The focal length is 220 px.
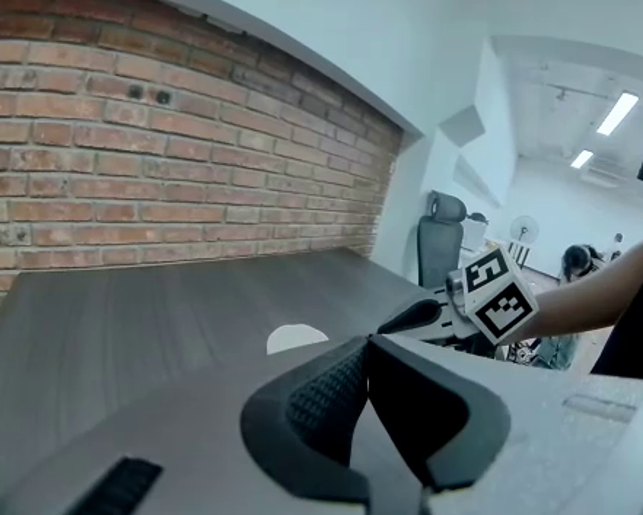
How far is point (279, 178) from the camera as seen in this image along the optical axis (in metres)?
0.725

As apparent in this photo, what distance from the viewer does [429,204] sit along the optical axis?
1.052 meters

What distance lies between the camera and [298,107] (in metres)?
0.636

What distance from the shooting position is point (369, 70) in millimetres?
573

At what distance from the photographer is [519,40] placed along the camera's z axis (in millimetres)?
507

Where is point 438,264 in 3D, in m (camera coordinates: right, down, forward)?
(0.619, 0.054, 1.080)

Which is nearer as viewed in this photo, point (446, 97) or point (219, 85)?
point (219, 85)

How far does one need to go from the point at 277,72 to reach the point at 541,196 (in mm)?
4894

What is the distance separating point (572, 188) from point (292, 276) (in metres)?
5.097

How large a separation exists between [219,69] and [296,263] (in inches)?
25.73

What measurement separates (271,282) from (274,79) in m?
0.613

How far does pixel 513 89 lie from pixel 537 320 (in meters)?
3.611

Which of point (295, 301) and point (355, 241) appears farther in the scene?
point (355, 241)

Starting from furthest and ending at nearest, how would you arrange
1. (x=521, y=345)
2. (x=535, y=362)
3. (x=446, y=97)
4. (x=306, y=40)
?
(x=521, y=345) > (x=535, y=362) > (x=446, y=97) > (x=306, y=40)

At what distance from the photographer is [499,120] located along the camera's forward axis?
1774 mm

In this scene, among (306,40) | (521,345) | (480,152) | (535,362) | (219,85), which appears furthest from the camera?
(480,152)

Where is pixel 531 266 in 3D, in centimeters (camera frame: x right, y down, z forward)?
(402.2, 33.4, 313.5)

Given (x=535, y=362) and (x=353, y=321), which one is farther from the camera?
(x=535, y=362)

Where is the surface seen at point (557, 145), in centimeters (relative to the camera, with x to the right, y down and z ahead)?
(433.6, -198.0, 229.0)

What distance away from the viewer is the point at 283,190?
2.470 ft

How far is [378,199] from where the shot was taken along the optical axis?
1103mm

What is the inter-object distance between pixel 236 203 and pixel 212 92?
1.072 feet

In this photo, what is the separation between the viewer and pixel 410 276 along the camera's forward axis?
4.001ft
